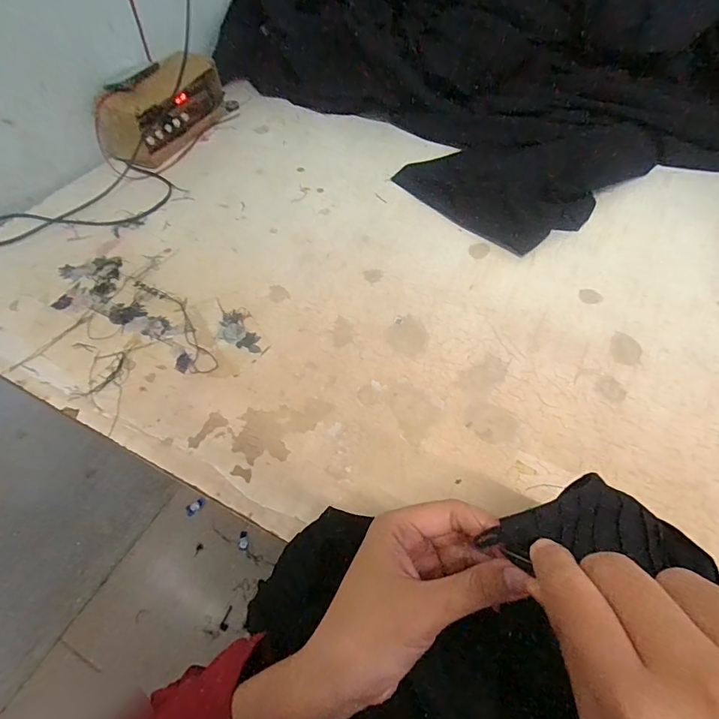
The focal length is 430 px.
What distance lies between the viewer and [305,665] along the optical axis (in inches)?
8.22

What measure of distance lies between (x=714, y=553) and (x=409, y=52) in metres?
0.70

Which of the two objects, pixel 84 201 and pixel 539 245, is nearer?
pixel 539 245

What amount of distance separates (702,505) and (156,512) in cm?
105.3

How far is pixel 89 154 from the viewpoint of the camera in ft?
2.02

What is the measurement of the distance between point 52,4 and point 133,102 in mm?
111

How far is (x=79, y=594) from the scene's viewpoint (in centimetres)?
93.3

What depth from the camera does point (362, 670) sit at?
19.6 centimetres

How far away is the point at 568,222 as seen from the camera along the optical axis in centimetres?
51.5

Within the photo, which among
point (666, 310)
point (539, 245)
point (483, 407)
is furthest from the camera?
point (539, 245)

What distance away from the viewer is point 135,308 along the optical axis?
0.46 metres

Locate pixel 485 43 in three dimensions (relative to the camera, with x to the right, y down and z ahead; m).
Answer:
(0.174, -0.437, 0.600)

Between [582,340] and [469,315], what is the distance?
0.11 metres

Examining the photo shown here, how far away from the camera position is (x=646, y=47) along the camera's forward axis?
0.59 m

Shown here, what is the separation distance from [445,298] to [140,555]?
1.00 m

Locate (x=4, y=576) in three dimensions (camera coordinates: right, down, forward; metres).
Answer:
(-0.623, 0.380, 0.760)

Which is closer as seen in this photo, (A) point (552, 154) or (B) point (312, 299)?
(B) point (312, 299)

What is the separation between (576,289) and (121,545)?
3.486ft

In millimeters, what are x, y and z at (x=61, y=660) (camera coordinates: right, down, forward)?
(-645, 650, 937)

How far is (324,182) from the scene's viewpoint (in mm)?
594

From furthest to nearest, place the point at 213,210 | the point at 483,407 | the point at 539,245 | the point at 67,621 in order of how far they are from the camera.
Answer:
the point at 67,621, the point at 213,210, the point at 539,245, the point at 483,407

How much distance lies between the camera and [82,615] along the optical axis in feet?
3.14
